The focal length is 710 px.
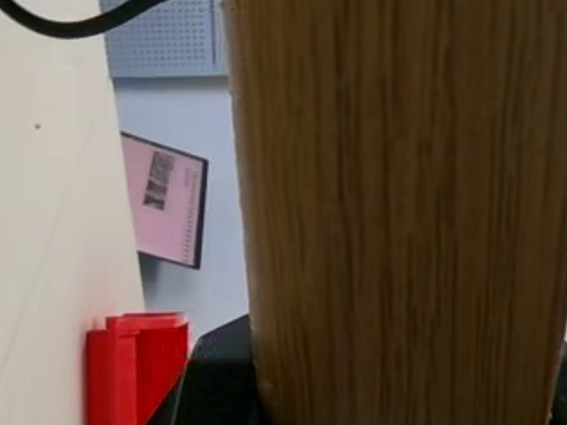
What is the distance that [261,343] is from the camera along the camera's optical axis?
6.9cm

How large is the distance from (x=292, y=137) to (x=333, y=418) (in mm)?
28

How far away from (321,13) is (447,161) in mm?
16

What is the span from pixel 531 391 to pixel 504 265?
14mm

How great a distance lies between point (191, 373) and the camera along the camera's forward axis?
7.6 cm

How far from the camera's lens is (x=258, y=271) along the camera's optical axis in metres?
0.066

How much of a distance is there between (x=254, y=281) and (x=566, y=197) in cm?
2.9

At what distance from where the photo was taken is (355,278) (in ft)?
0.206

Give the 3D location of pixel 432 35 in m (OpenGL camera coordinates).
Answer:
(0.012, 0.014, -0.057)

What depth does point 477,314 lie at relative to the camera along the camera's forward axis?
0.208 ft

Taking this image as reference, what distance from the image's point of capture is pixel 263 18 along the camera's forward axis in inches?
2.31

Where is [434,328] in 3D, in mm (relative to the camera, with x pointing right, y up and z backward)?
(14, -11, -64)

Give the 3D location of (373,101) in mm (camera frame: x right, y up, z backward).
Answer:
(7, 9, -59)

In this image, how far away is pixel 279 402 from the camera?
0.070 m

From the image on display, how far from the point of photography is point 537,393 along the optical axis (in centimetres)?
6.7

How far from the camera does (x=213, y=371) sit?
0.249ft

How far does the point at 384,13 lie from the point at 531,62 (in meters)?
0.013
